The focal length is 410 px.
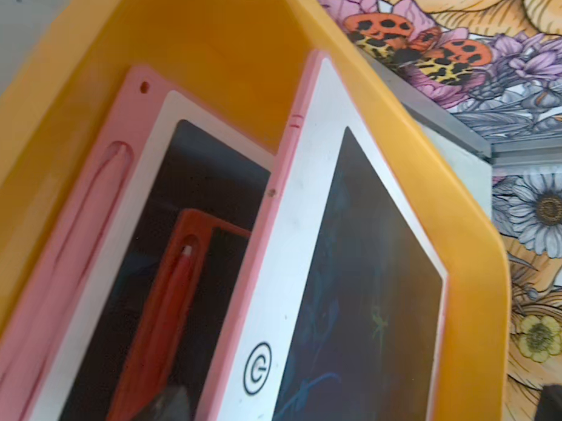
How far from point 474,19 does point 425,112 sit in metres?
0.123

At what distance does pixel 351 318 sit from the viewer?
17.4cm

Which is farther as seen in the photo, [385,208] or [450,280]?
[450,280]

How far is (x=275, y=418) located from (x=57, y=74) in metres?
0.105

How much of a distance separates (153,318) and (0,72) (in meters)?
0.094

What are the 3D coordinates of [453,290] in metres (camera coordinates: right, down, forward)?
(0.135, 0.059, 0.301)

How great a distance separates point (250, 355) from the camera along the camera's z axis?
0.116 m

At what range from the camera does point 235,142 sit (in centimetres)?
19.6

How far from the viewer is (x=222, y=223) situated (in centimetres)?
19.2

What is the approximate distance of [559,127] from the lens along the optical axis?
460mm

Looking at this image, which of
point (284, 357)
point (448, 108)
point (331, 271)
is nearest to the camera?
point (284, 357)

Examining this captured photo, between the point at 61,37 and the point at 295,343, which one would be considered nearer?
the point at 61,37

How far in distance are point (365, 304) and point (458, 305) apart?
0.151m

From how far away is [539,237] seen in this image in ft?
1.732

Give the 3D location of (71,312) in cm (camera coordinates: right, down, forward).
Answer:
(-6.5, 3.0, 15.2)

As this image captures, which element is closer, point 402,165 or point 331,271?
point 331,271

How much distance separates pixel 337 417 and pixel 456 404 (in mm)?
164

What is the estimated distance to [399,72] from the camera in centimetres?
36.9

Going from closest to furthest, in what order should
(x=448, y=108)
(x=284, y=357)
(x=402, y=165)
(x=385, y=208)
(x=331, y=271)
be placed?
(x=284, y=357)
(x=331, y=271)
(x=385, y=208)
(x=402, y=165)
(x=448, y=108)

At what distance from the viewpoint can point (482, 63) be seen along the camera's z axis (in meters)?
0.327

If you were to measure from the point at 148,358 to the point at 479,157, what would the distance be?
1.487 ft

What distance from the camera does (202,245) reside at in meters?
0.184

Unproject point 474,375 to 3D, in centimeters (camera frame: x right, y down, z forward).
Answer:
(14.1, 11.3, 28.2)
